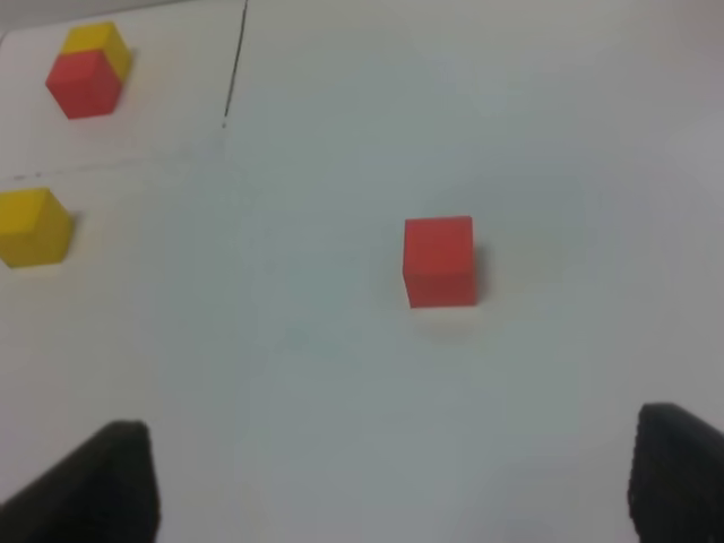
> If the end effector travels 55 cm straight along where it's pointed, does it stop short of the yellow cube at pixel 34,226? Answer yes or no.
no
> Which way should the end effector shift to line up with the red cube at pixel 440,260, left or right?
right
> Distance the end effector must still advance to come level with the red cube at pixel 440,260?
26.6 cm
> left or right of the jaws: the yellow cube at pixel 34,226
left
